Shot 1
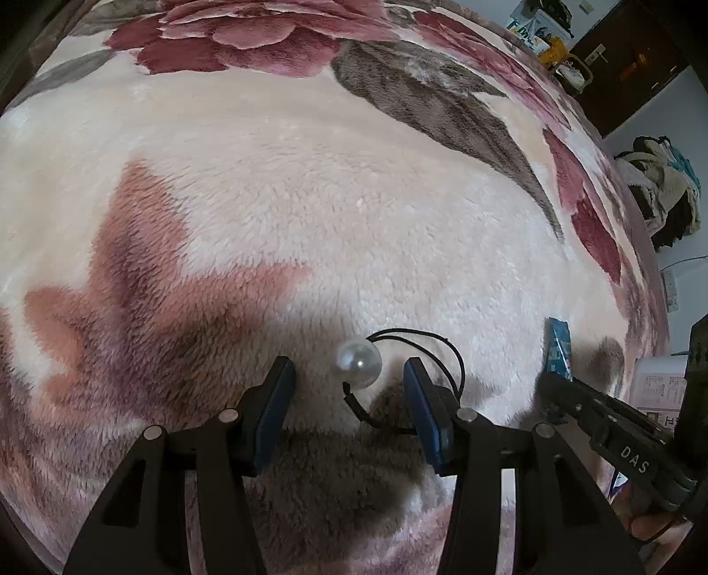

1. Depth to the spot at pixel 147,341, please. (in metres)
0.098
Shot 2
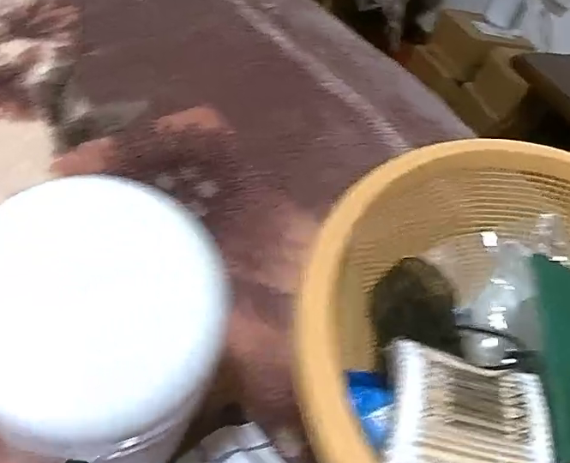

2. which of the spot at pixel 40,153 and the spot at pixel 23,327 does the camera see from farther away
spot at pixel 40,153
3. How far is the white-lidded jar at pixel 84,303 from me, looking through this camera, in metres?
0.159
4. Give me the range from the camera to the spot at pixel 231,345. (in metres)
0.301
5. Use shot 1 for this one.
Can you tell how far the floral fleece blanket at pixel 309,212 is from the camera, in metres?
0.128
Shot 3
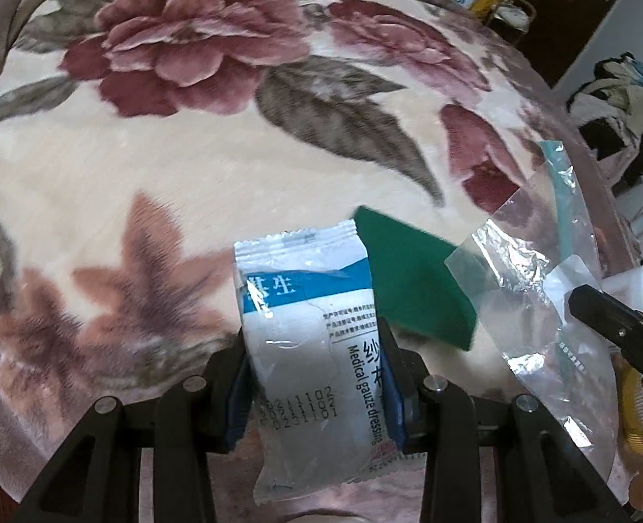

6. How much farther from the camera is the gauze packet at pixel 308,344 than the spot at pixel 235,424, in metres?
0.021
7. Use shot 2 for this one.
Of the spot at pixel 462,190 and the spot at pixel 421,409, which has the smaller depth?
spot at pixel 421,409
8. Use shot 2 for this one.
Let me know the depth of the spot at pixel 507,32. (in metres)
1.411
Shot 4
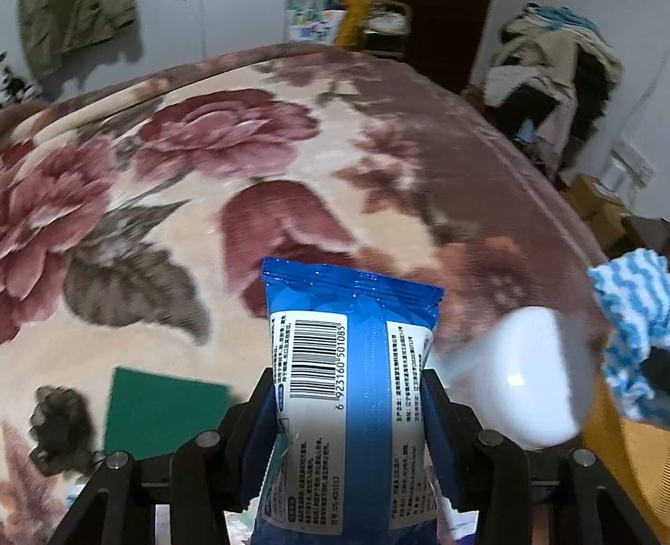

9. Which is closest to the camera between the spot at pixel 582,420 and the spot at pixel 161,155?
spot at pixel 582,420
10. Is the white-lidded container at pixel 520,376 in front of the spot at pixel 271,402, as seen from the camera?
Nope.
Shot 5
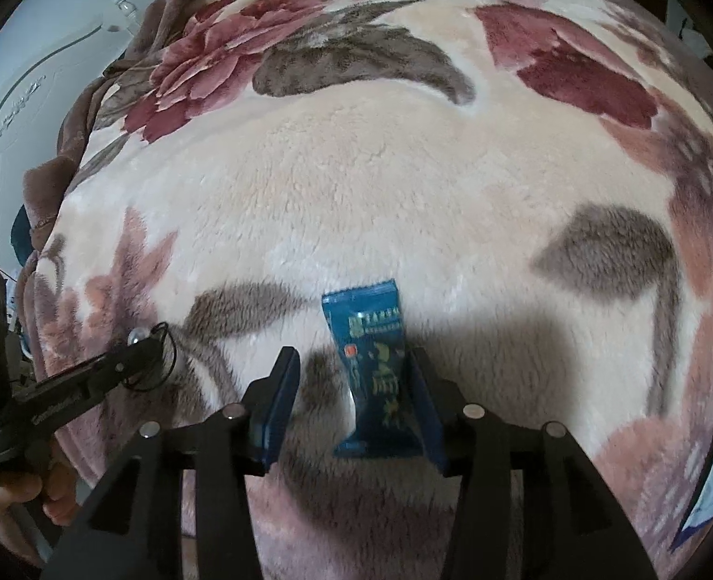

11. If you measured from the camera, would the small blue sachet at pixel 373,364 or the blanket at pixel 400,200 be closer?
small blue sachet
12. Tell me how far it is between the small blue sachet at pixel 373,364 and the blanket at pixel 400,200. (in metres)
0.081
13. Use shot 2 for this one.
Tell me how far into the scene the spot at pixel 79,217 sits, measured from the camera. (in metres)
0.177
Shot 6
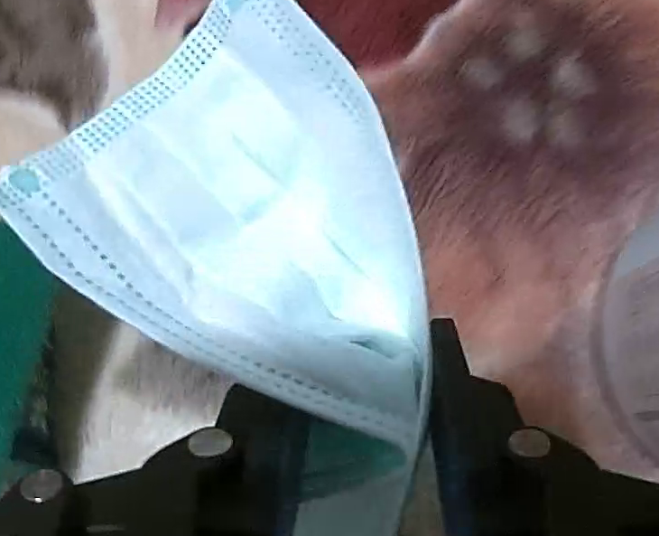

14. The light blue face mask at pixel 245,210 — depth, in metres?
0.106
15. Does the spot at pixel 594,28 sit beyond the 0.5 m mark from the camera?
Nope.
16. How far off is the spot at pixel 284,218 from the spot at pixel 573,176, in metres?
0.124
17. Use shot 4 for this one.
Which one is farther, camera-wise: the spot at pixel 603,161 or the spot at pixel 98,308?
spot at pixel 603,161
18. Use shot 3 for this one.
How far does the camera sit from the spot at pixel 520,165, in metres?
0.442
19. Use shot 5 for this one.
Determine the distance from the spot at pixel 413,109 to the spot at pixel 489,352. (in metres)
0.144
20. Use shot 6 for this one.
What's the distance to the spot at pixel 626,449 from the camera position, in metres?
0.154
